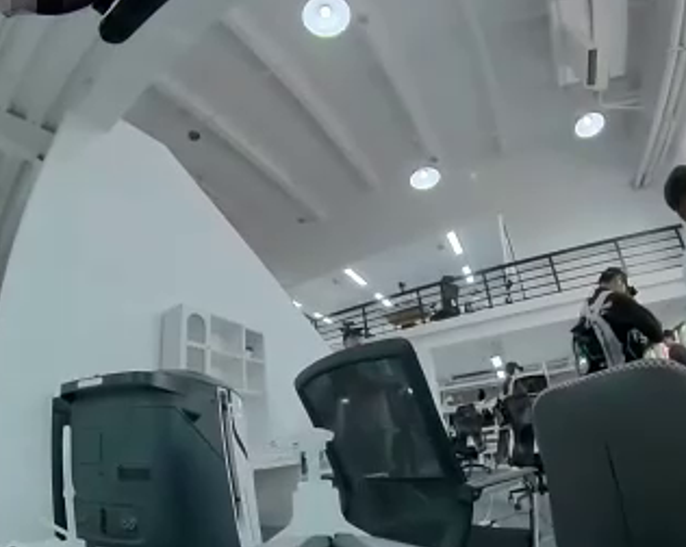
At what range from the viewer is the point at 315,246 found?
25.433 ft

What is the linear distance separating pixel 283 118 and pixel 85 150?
473.5 centimetres

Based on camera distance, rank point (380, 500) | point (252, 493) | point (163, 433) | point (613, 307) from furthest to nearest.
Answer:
point (613, 307), point (252, 493), point (163, 433), point (380, 500)

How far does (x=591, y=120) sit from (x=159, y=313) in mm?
6556

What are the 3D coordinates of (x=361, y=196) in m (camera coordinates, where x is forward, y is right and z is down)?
(7.011, 0.379, -1.602)

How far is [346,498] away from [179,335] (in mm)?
1942

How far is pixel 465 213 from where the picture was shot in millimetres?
7166

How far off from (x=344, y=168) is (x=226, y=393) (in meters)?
5.939

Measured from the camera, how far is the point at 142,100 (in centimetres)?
469.4

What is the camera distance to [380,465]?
73.0 centimetres

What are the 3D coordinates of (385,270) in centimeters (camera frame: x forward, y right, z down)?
(756.5, 95.6, -8.9)

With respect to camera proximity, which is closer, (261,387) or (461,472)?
(461,472)

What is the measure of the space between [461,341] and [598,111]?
4.648 meters

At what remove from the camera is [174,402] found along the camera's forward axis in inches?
36.43

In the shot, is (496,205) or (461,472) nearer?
(461,472)

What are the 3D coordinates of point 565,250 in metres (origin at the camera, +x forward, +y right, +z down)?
(5.653, 4.106, -0.616)

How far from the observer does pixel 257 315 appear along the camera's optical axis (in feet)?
11.391

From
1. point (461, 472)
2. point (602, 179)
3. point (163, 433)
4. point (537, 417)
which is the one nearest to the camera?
point (537, 417)

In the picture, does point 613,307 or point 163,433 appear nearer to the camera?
point 163,433

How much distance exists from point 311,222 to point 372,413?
22.411 ft

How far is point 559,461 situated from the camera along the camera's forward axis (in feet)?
1.451

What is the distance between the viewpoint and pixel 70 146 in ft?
4.391

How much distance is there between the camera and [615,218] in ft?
18.129
